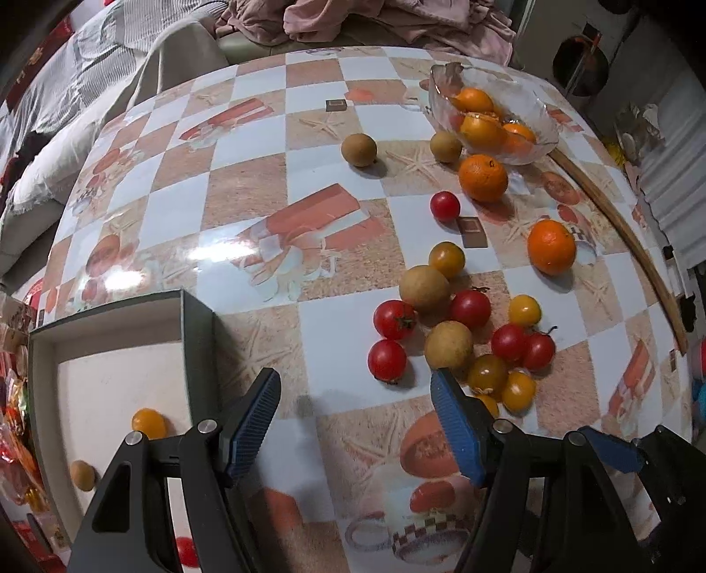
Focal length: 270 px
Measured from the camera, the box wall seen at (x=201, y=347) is 0.124 metres away.
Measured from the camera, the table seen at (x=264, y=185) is 0.176 metres away.
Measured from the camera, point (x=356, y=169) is 0.181 metres away.
